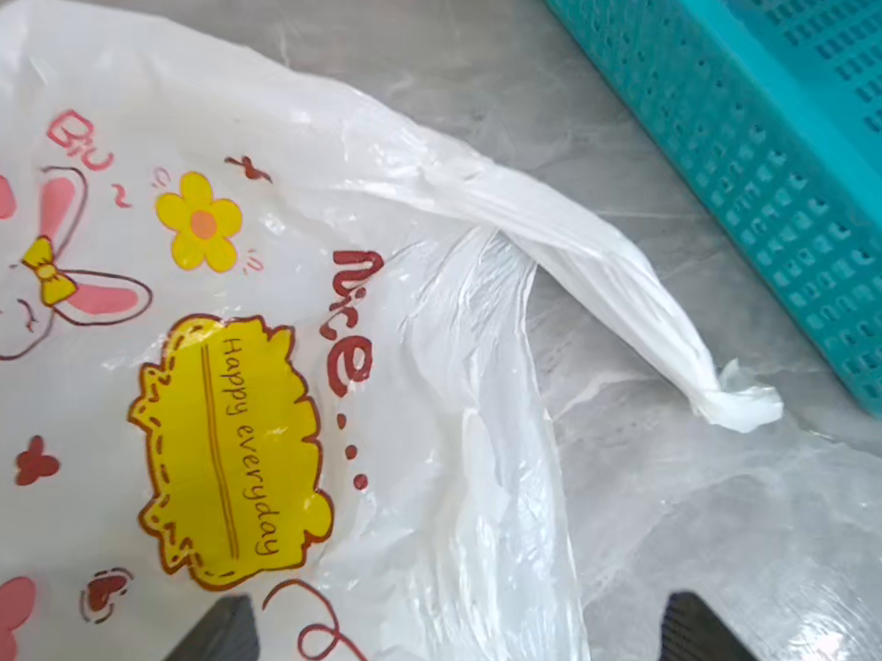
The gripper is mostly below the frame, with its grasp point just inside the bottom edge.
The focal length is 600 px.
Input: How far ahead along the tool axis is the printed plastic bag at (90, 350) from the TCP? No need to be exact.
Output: 15 centimeters along the approach axis.
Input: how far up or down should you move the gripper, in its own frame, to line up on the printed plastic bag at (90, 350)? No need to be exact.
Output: Go 4 centimeters down.
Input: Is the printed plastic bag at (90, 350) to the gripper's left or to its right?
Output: Left, as far as I can tell.
